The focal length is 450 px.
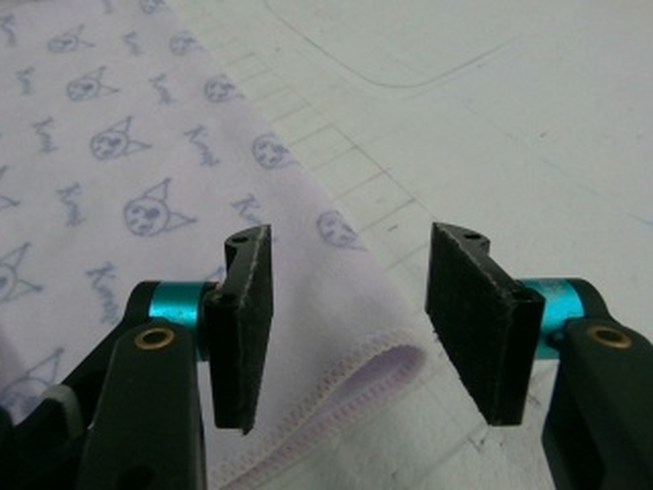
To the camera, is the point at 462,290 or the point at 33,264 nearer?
the point at 462,290

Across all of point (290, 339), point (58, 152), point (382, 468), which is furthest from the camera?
point (58, 152)

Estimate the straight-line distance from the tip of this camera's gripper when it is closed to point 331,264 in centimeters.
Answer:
5.1

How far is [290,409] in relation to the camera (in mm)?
133

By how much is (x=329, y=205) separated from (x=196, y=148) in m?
0.074

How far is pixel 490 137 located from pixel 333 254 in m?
0.095

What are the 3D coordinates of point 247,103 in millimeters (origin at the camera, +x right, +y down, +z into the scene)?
(-38, -69, 213)

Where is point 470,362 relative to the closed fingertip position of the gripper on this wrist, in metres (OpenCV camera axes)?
(0.024, 0.016, -0.027)

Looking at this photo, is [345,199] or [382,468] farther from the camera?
[345,199]

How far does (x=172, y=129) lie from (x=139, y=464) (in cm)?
18.9

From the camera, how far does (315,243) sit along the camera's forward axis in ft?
0.551

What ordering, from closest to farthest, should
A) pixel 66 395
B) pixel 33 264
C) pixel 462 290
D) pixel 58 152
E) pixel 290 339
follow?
1. pixel 66 395
2. pixel 462 290
3. pixel 290 339
4. pixel 33 264
5. pixel 58 152

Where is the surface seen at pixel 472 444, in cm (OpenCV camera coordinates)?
(4.2, 5.7, 12.9)

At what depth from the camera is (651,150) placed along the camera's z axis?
0.196 meters

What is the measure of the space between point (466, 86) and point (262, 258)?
173mm

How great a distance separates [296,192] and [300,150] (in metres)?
0.029

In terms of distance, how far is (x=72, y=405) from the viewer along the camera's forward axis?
0.063 meters

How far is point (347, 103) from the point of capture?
8.56 inches

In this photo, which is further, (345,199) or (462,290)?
(345,199)

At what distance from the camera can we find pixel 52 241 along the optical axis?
0.571 feet

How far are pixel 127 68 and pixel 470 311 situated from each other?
237 millimetres

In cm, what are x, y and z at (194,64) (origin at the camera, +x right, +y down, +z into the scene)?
(-7.3, -10.0, 24.1)

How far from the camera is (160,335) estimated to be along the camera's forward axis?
0.227 ft

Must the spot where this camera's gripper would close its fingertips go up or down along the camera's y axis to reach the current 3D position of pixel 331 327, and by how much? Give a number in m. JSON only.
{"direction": "down", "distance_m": 0.021}

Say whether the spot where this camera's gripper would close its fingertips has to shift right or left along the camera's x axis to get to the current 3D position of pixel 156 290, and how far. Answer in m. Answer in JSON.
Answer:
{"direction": "left", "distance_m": 0.035}

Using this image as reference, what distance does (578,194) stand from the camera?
0.596 feet

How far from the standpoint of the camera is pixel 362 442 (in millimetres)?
130
